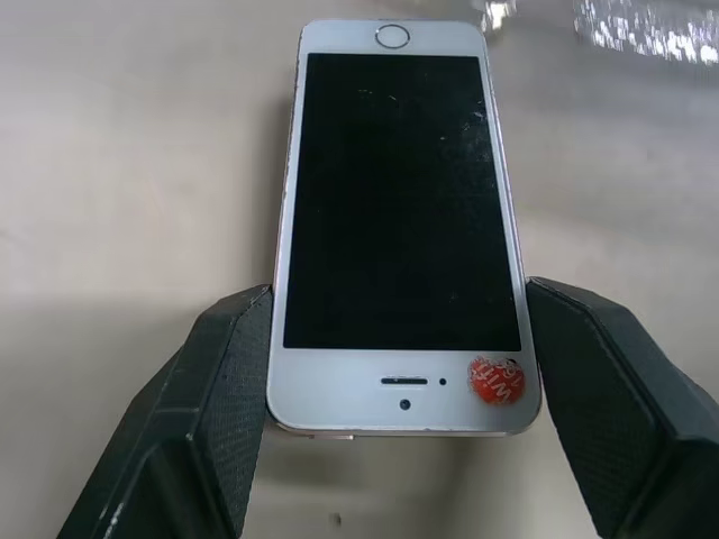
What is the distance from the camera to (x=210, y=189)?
125 millimetres

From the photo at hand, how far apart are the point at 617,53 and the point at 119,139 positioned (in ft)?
0.611

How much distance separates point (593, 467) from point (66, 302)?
11.7 centimetres

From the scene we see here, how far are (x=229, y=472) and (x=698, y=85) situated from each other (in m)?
0.211

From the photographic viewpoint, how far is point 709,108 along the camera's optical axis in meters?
0.166

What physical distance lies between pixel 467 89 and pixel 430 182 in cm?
3.4

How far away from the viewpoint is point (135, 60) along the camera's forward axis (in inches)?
5.79

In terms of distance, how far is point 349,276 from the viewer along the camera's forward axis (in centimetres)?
10.2

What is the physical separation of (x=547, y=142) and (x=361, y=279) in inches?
3.64

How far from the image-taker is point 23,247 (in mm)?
111

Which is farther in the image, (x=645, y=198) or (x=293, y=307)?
(x=645, y=198)

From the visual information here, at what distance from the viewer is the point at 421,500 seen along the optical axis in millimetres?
92

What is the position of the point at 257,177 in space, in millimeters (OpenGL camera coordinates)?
(-30, 27, -129)

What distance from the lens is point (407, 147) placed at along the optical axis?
116 mm

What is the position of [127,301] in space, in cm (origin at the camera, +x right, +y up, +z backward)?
(-5.6, -0.7, -10.6)

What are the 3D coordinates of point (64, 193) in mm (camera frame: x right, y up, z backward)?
(-80, 21, -120)

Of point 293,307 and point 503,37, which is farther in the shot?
point 503,37

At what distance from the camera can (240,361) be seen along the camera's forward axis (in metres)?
0.078

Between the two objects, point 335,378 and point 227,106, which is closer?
point 335,378

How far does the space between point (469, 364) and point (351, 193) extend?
49mm

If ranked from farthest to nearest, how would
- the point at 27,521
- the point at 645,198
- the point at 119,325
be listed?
1. the point at 645,198
2. the point at 119,325
3. the point at 27,521

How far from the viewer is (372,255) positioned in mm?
104

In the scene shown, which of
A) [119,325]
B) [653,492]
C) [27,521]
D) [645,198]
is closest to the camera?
[653,492]
